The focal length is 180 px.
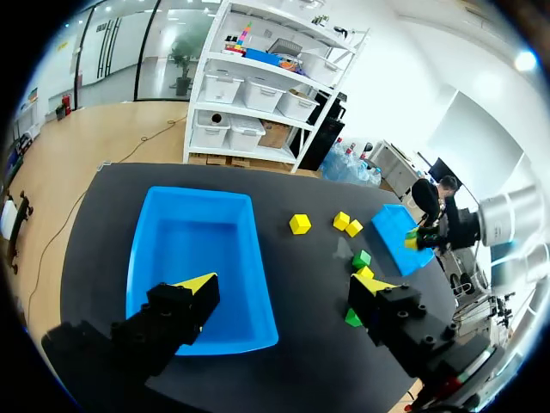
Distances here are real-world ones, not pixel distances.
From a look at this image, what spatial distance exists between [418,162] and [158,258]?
3.439 m

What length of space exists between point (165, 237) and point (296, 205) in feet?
0.991

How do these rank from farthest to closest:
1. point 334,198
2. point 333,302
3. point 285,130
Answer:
point 285,130
point 334,198
point 333,302

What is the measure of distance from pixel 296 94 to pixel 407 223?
1.361 m

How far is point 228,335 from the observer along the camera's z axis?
19.8 cm

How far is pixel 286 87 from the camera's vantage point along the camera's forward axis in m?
1.512

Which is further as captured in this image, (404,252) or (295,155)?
(295,155)

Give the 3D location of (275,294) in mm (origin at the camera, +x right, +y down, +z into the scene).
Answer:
(-13, 137, 272)

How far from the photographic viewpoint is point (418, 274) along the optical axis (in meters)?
0.469

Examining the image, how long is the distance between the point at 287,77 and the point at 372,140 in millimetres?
1660

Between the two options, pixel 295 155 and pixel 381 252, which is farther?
pixel 295 155

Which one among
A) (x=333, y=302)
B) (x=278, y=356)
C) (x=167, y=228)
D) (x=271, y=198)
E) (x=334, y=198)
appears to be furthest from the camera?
(x=334, y=198)

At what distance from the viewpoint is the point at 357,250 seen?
42.1 centimetres

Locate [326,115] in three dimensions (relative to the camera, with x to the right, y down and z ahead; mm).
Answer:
(415, -922, 1560)

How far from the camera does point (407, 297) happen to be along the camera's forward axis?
5.8 centimetres

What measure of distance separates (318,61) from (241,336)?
63.39 inches

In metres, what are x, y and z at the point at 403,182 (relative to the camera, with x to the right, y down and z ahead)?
(1.962, -0.451, 2.471)

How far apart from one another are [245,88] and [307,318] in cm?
156.2

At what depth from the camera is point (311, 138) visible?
1624mm

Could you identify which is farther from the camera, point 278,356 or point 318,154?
point 318,154

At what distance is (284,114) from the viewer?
1.392 meters

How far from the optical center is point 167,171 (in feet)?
1.125

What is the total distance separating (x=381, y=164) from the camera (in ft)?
9.116
